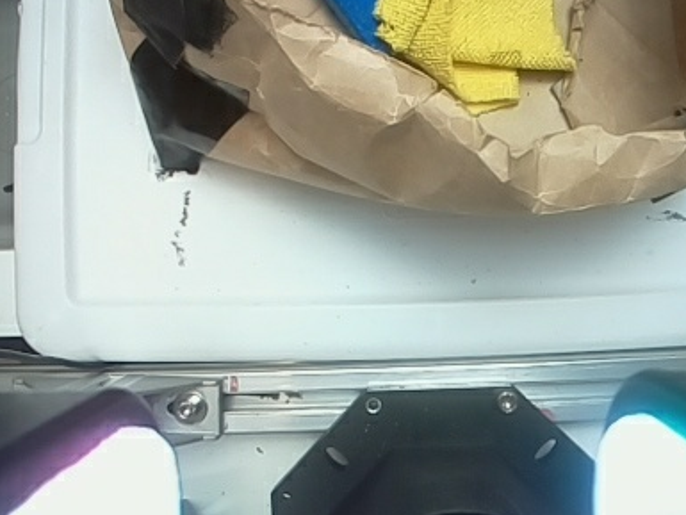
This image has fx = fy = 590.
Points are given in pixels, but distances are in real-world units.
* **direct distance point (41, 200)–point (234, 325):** 11.0 cm
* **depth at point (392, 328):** 27.0 cm
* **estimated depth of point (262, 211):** 27.3 cm
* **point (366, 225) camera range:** 27.0 cm
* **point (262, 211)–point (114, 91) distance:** 9.2 cm
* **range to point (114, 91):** 27.6 cm
